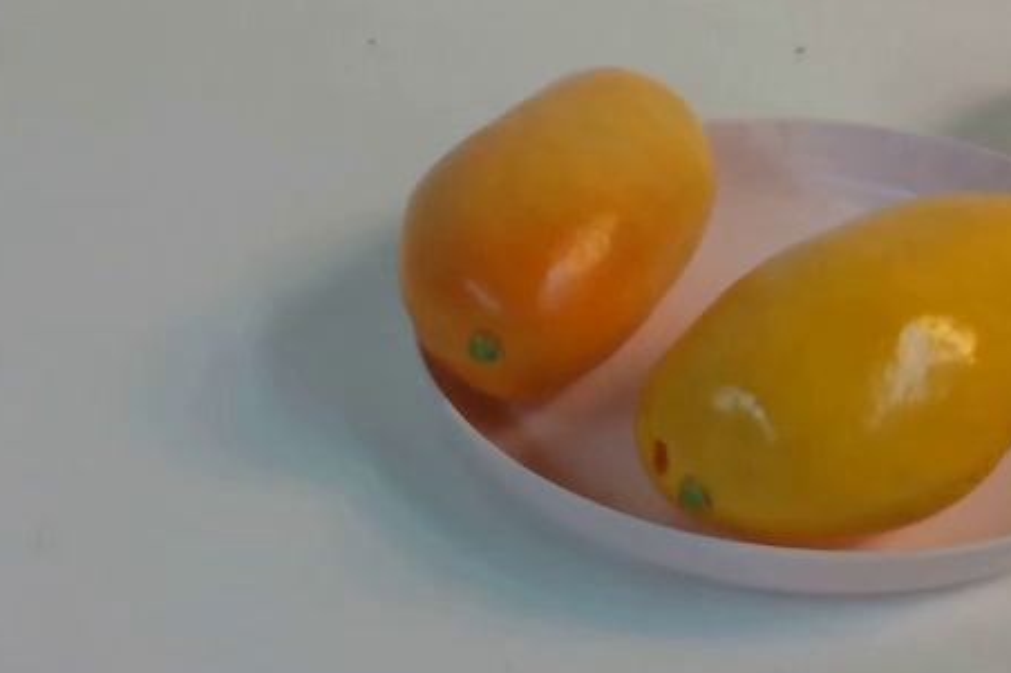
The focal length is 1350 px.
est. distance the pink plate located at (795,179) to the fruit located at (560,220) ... 131 millimetres
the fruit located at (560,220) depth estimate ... 302 millimetres
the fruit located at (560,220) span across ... 60 millimetres
